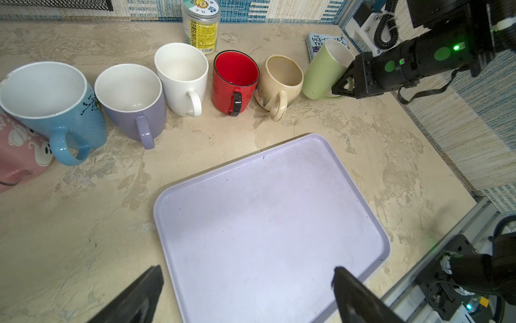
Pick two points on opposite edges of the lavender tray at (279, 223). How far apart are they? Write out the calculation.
Physical span ≈ 38.7 cm
Edges: (172, 282), (369, 207)
Span in the image = sqrt((369 - 172)^2 + (282 - 207)^2) = 211 px
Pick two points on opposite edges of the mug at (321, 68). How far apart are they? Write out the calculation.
Physical span ≈ 7.2 cm
Edges: (309, 65), (342, 75)
Span in the image = sqrt((342 - 309)^2 + (75 - 65)^2) = 34 px
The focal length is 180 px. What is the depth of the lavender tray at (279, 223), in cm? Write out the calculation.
Distance = focal length * physical span / span in the image = 180 * 38.7 / 211 = 33.0 cm
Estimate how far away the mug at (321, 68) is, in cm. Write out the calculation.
Distance = focal length * physical span / span in the image = 180 * 7.2 / 34 = 38.1 cm
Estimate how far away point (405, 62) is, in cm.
26.5
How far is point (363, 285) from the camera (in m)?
0.073
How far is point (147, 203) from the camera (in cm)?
28.4
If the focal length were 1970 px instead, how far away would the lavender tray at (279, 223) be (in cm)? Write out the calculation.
Distance = focal length * physical span / span in the image = 1970 * 38.7 / 211 = 361.3 cm
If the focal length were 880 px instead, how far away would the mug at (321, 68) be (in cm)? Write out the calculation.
Distance = focal length * physical span / span in the image = 880 * 7.2 / 34 = 186.4 cm
